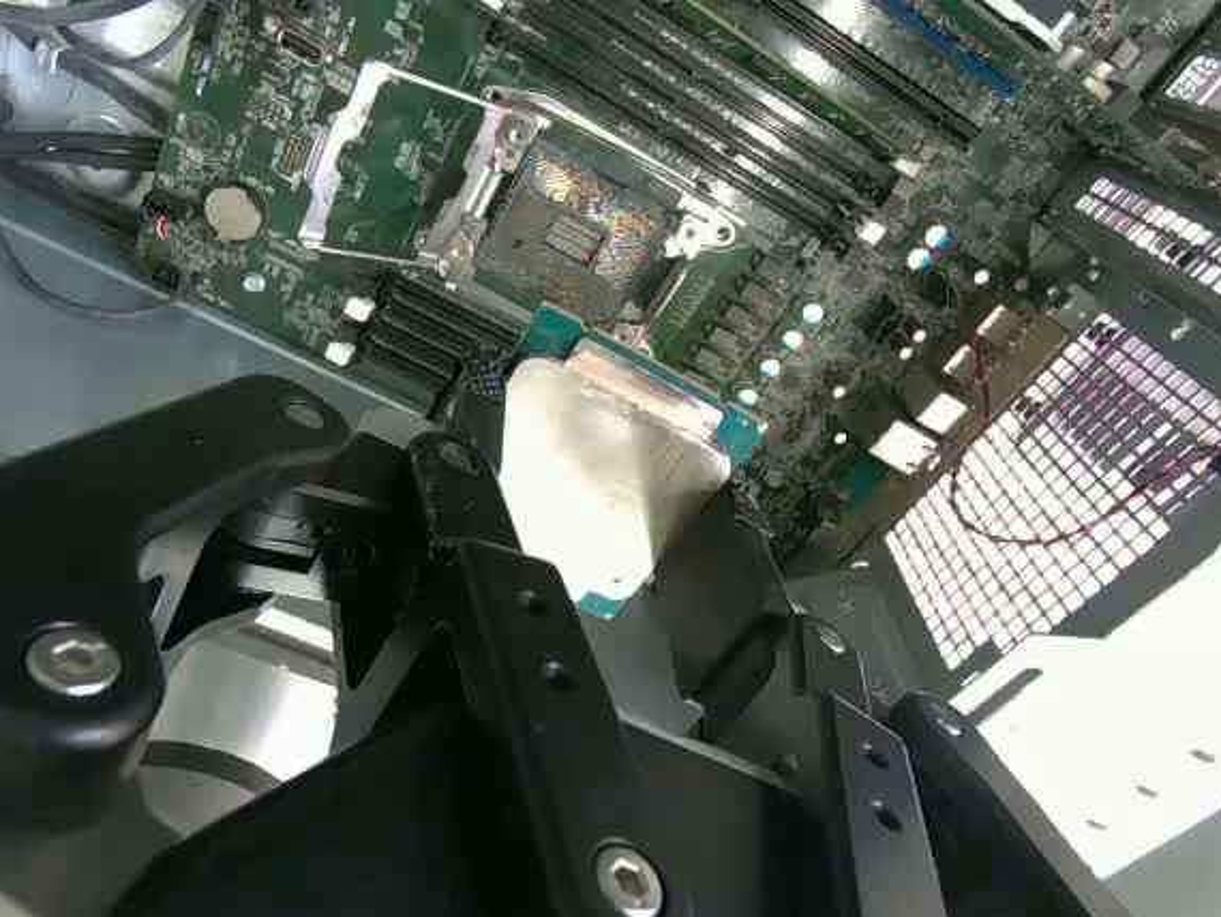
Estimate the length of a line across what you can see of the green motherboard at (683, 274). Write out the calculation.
Physical size ≈ 33.9 cm
Opposite edges: (155, 274), (1082, 274)
Apparent size = 1082 - 155 = 927 px
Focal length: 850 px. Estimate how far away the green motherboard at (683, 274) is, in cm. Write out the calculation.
Distance = focal length × physical size / apparent size = 850 × 33.9 / 927 = 31.1 cm
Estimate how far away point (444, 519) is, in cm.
9.8
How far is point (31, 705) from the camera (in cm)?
5.6
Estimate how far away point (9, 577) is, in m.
0.06
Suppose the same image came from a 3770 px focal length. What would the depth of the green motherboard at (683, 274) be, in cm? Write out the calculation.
Distance = focal length × physical size / apparent size = 3770 × 33.9 / 927 = 137.9 cm
